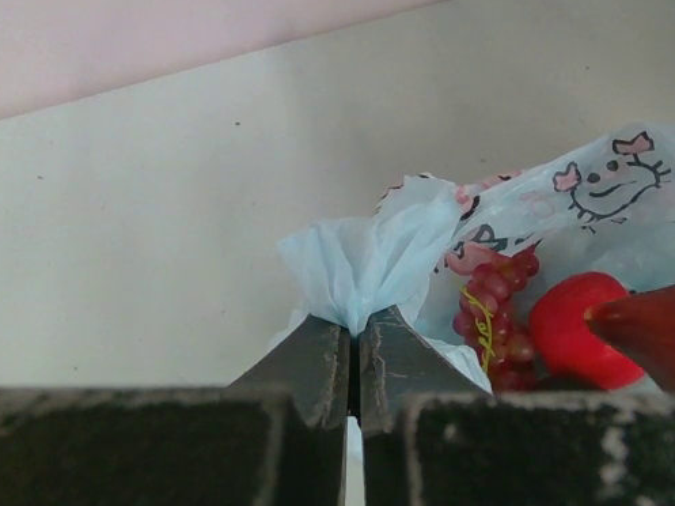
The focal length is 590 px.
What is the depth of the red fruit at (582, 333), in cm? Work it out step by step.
True size ≈ 6.7 cm
Endpoints: (571, 277), (592, 382)
Apparent size = √((592 - 571)² + (382 - 277)²) = 107 px
Distance from the camera = focal length × true size / apparent size = 590 × 6.7 / 107 = 36.9 cm
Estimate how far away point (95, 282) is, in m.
0.513
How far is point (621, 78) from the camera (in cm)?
58.1
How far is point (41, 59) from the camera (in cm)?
62.1
